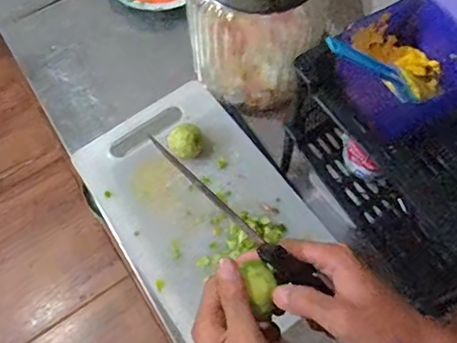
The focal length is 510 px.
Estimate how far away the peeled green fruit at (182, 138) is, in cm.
79.3
